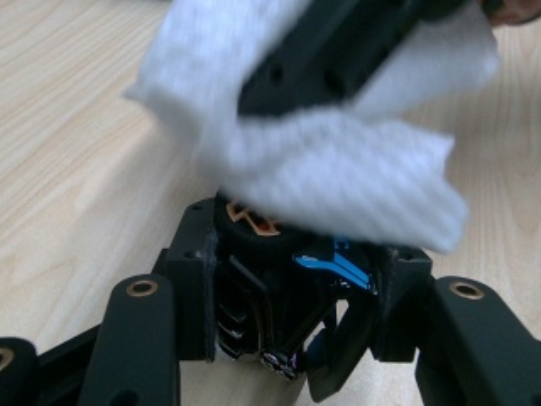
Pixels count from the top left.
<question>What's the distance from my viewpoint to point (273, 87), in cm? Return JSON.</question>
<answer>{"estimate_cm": 6.5}</answer>
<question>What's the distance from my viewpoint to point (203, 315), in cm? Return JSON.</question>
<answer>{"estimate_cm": 7.3}</answer>
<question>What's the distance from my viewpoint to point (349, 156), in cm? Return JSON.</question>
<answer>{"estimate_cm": 7.0}</answer>
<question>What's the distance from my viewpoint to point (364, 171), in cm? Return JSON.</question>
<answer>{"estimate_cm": 6.9}</answer>
